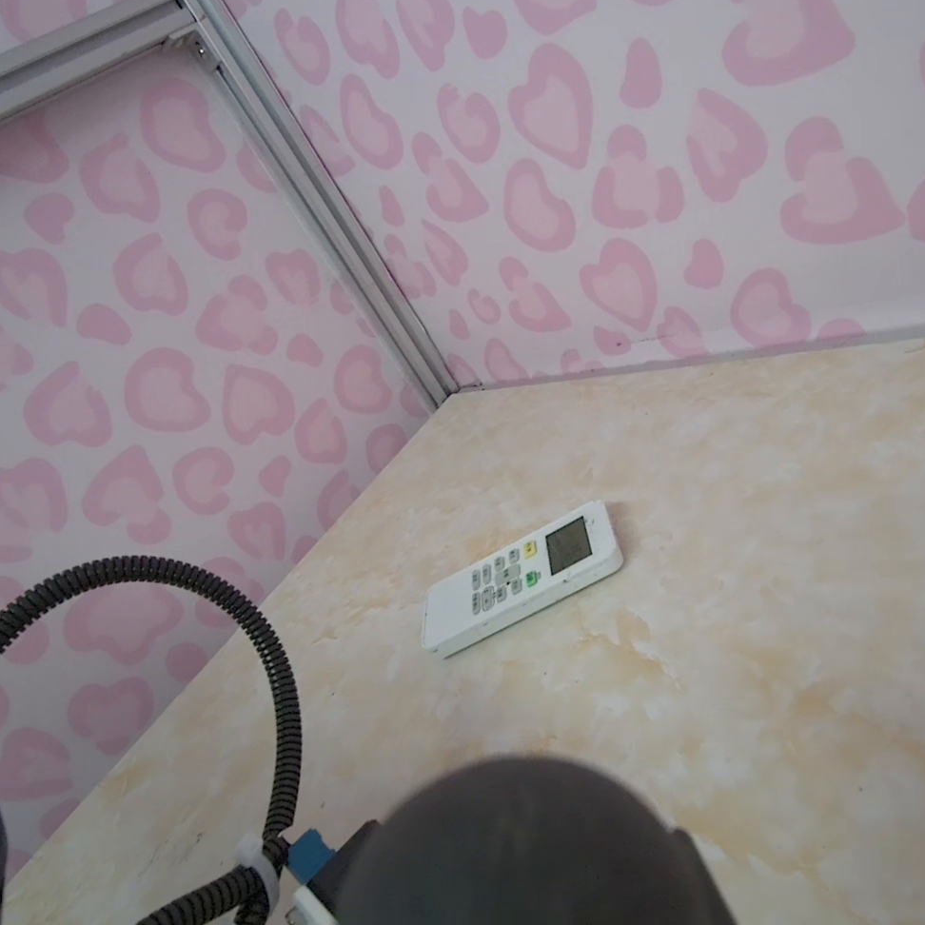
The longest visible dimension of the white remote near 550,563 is 12.8 cm.
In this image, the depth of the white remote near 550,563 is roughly 37.8 cm.
